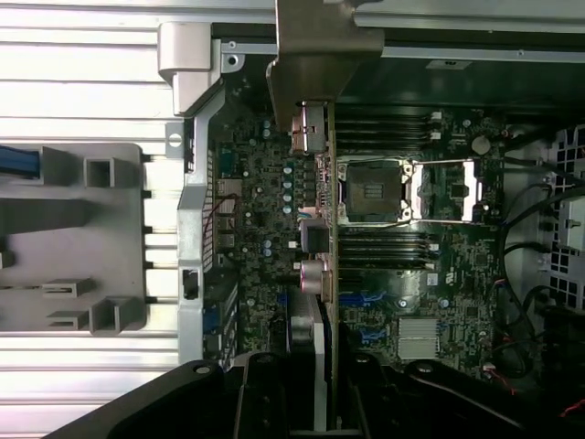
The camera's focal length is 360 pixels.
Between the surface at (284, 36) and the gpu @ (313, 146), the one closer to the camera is the surface at (284, 36).
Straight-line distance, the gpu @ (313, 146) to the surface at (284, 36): 3.9 cm.
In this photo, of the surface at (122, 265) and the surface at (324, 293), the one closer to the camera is the surface at (324, 293).
